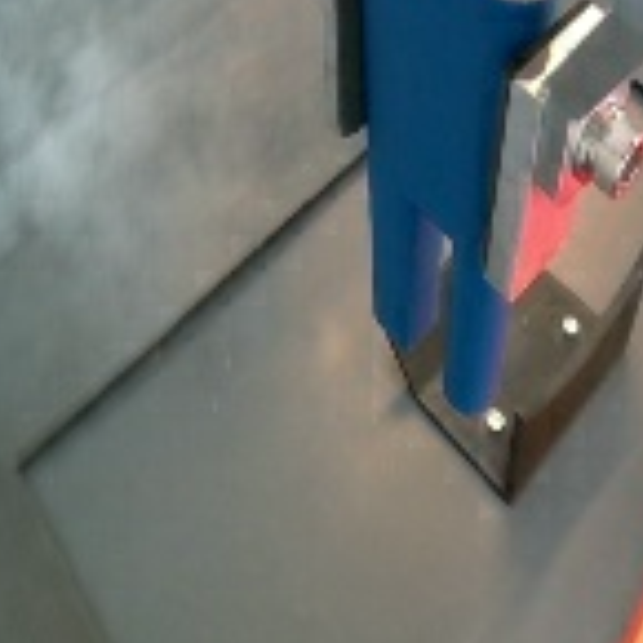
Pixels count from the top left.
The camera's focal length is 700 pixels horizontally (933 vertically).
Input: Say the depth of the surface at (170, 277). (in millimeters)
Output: Around 484 mm.
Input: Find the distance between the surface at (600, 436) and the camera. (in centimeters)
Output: 41.5 cm from the camera.
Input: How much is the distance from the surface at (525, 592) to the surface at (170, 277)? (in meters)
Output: About 0.275 m.
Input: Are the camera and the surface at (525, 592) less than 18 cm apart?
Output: No.
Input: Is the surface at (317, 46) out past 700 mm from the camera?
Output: No.
